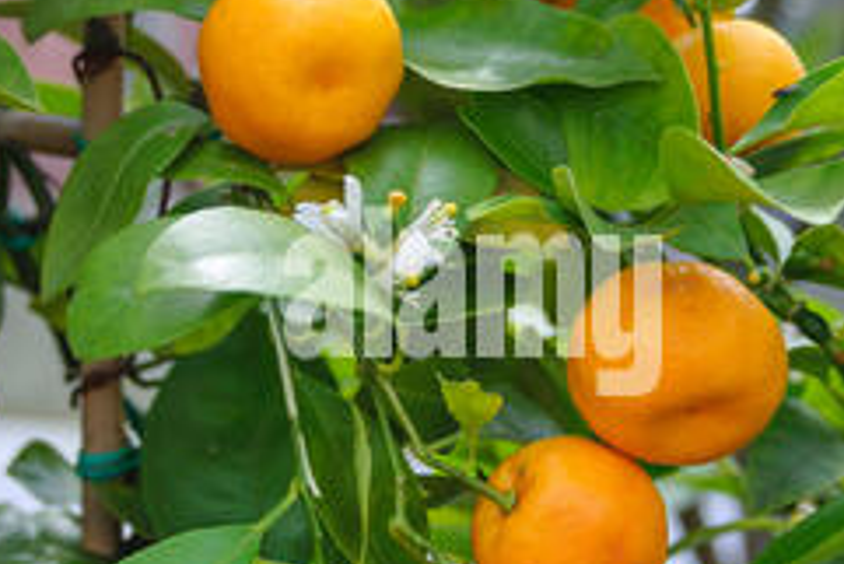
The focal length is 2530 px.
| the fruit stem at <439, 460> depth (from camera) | 0.479 meters |
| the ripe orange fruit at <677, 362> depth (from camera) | 0.463 meters |
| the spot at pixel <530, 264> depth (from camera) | 0.507 meters |
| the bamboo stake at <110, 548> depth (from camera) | 0.574 meters |
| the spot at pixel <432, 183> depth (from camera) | 0.495 meters |
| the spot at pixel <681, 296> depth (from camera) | 0.471 meters |
